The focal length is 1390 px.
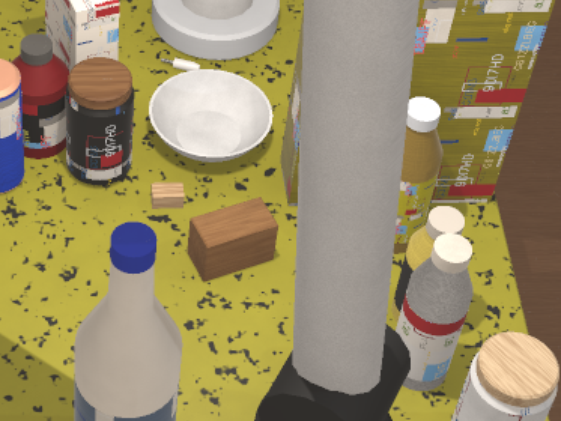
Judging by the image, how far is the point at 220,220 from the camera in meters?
1.242

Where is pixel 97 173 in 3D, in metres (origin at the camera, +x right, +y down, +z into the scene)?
(-0.173, -0.034, 1.301)

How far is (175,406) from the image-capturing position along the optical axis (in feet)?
3.352

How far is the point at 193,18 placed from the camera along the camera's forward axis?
144.0 cm

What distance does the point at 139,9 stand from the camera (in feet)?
4.900

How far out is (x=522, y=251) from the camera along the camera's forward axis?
7.759 feet

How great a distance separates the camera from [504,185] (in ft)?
8.071

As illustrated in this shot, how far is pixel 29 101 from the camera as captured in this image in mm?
1276

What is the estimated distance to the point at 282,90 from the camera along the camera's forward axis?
4.703ft

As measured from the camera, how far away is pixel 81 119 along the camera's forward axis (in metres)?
1.251
